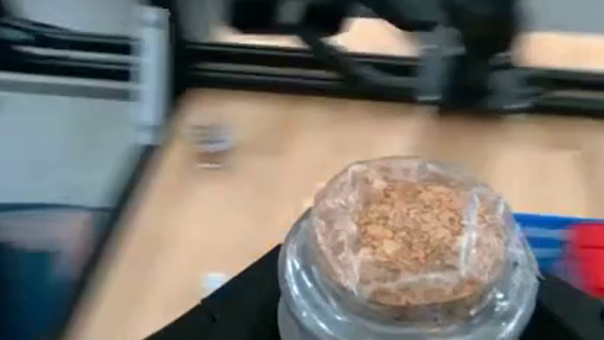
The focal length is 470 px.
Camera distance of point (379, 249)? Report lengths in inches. Roughly 2.5 in from the viewpoint.
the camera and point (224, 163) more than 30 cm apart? yes
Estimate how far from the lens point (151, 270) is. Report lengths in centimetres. Its depth is about 44.5 cm.
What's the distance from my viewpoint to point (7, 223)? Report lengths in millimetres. Looks like 697 mm.
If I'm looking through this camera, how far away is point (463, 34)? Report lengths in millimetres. It's roughly 511 mm from the lens.
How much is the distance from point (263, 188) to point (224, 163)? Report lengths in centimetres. Just about 5.8 cm.
